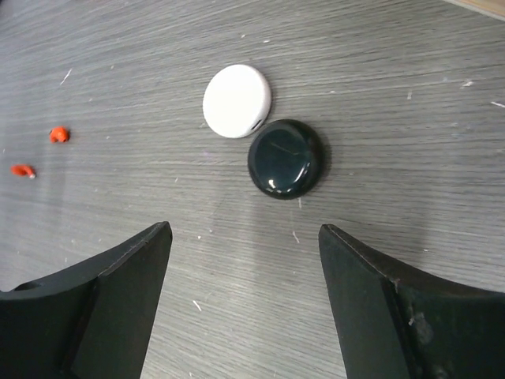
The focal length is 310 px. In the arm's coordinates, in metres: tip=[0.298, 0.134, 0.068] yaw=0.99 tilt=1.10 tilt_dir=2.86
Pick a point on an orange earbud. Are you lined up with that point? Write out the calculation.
Orange earbud: at (58, 134)
Going straight down, the gripper lands at: (289, 232)
Error right in the image ~ -0.254 m
Error up in the image ~ 0.103 m
Image right, in the arm's axes = (cos(yaw), sin(yaw)) = (cos(0.99), sin(0.99)) = (0.549, 0.836)
Image up, in the arm's axes = (-sin(yaw), cos(yaw)) = (-0.836, 0.549)
Move = error right * image right + error up * image up = -0.254 * (0.549, 0.836) + 0.103 * (-0.836, 0.549) = (-0.226, -0.156) m
Goal = tip + move = (0.298, 0.134) + (-0.226, -0.156) = (0.072, -0.022) m
Length of the move = sqrt((-0.226)**2 + (-0.156)**2) = 0.275 m
Lined up (within 0.02 m)? 0.275 >= 0.02, so no
